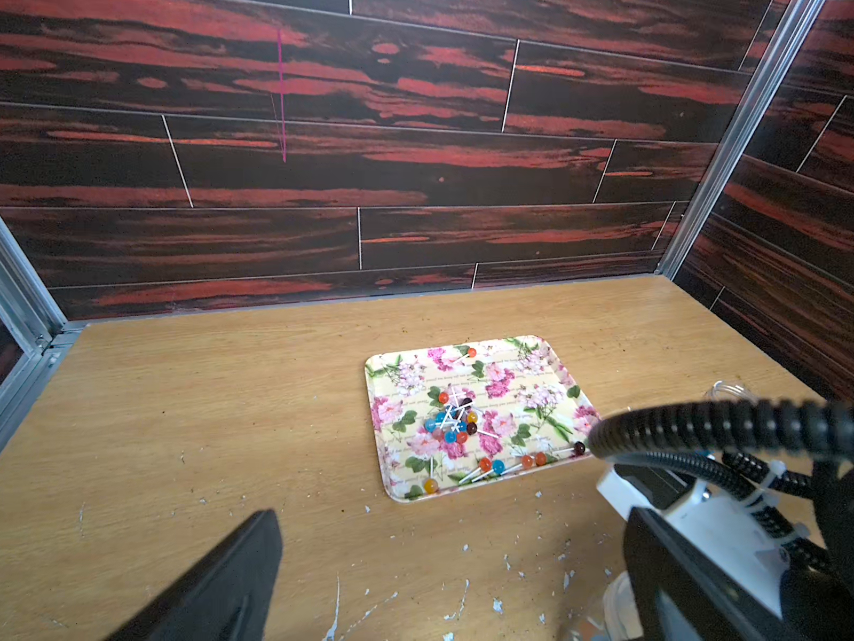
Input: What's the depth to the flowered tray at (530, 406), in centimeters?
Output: I'd say 49.6 centimeters.
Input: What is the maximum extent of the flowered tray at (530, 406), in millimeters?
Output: It measures roughly 294 millimeters.
